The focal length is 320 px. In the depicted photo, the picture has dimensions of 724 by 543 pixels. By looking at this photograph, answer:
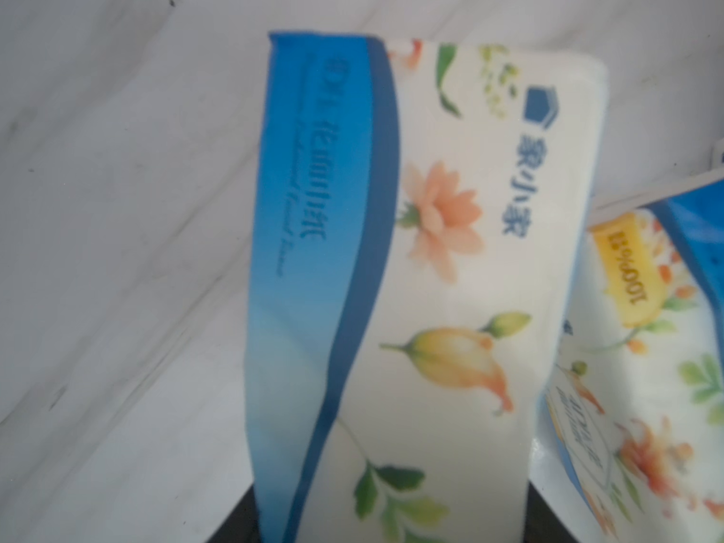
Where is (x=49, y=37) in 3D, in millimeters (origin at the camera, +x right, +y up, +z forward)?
(-166, 117, 186)

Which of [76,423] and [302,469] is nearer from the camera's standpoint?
[302,469]

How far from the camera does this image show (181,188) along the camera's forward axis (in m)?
0.183

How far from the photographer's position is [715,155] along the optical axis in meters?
0.149

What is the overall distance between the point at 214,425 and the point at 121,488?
0.063 m

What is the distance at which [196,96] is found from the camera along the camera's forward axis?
0.588ft

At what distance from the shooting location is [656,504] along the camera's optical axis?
0.081 m

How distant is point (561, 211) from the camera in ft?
0.167

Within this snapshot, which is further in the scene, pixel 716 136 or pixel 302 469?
pixel 716 136

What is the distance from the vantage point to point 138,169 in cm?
18.5

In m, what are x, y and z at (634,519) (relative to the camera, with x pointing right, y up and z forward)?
(0.083, -0.070, 0.091)

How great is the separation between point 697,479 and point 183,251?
8.70 inches

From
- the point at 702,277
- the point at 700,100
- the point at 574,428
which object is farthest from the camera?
the point at 700,100

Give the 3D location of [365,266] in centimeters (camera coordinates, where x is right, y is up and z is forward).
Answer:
(0.1, 0.1, 5.4)

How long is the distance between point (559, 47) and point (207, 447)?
0.910 feet

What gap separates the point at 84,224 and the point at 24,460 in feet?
0.421

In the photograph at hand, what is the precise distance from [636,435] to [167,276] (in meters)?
0.211

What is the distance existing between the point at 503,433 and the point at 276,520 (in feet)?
0.141

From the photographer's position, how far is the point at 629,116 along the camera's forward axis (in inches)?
6.10

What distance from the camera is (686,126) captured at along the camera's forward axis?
152 mm

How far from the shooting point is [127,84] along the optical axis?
0.183 m

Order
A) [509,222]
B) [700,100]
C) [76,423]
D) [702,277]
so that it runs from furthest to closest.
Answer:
[76,423] → [700,100] → [702,277] → [509,222]

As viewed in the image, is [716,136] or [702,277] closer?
[702,277]
